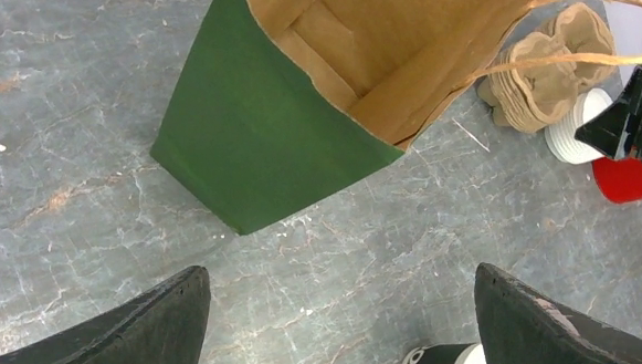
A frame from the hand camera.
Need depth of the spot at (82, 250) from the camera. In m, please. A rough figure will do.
0.39 m

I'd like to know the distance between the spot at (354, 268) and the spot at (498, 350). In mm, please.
374 mm

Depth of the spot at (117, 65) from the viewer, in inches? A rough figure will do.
17 in

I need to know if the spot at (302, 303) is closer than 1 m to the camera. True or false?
true

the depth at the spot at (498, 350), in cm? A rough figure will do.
12 cm

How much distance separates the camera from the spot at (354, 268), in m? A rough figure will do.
0.49 m

